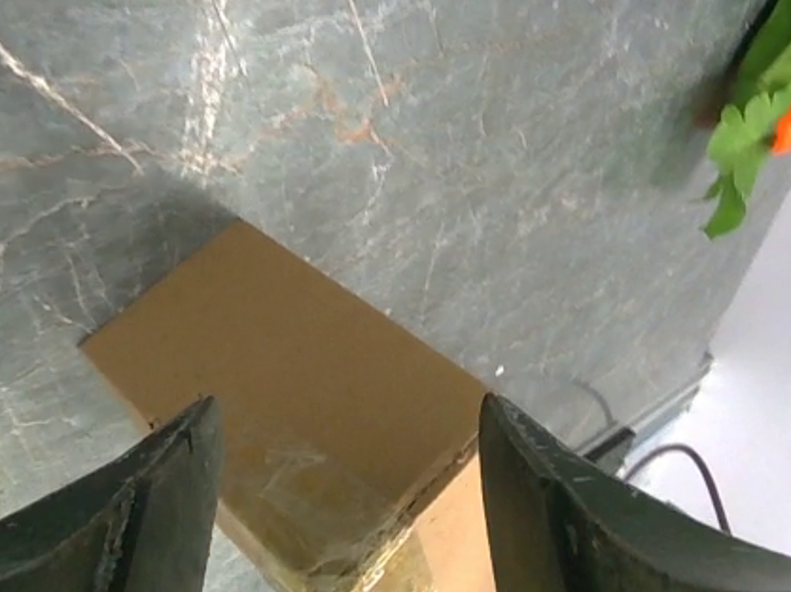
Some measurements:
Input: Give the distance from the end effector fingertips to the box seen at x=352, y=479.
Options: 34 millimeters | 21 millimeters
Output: 21 millimeters
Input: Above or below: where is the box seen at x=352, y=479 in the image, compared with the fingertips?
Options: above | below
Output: below
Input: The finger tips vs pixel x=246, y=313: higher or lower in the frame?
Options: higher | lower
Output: lower
